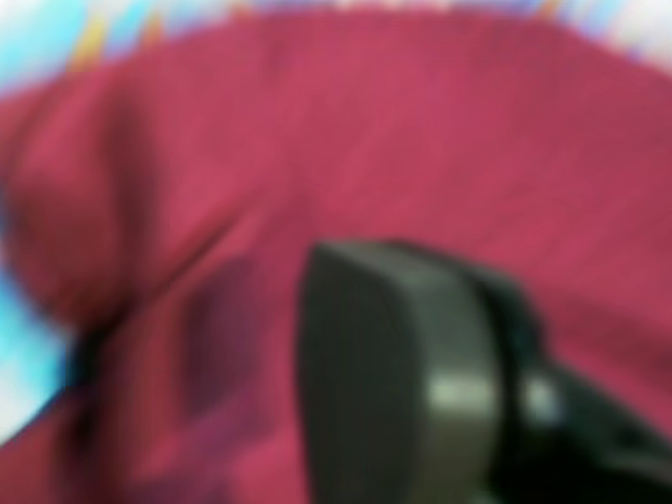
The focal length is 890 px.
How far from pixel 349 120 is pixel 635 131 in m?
0.076

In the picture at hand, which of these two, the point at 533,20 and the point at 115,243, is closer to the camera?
the point at 115,243

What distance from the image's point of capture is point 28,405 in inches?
6.18

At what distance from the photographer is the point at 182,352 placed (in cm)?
16.9

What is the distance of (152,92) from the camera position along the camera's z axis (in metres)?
0.175

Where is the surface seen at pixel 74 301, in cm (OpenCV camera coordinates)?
(-4.9, 0.9, 16.4)

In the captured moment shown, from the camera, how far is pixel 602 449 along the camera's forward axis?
78 millimetres

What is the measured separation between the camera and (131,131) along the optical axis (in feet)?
0.563

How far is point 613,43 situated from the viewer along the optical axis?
0.779 feet

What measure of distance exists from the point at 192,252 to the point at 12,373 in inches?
1.67

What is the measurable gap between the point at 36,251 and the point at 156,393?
0.116 ft

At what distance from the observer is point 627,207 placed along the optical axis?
0.241 meters

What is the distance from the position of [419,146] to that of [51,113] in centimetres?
8.4

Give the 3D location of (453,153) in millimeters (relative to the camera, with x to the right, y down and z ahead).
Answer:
(24, -21, 216)

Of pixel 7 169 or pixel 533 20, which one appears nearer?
pixel 7 169

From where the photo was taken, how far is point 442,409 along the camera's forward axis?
0.079m

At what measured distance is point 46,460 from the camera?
156 millimetres

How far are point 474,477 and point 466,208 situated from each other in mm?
140

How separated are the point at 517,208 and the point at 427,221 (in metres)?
0.024

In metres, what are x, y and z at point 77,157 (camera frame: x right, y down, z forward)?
(-0.049, -0.018, 0.166)
